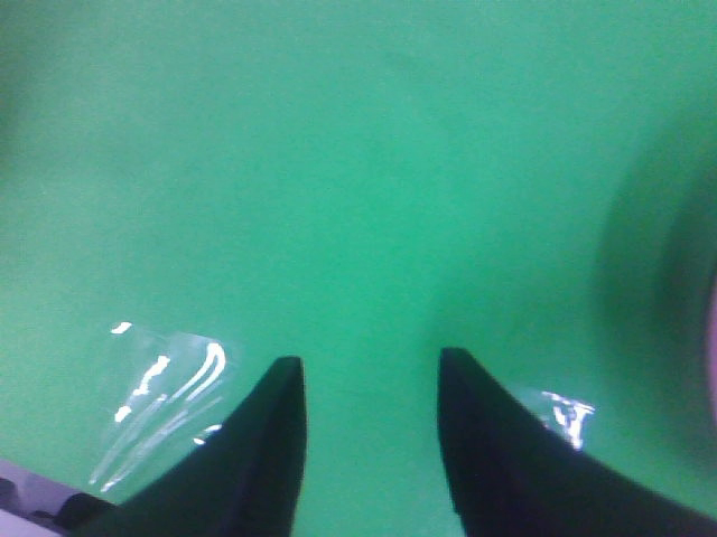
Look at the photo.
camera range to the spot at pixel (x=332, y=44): 23.7 cm.
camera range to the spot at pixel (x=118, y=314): 23.8 cm.
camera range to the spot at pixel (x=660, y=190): 22.2 cm.
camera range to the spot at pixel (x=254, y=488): 8.5 cm.
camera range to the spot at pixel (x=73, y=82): 24.5 cm.
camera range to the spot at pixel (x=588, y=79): 22.7 cm.
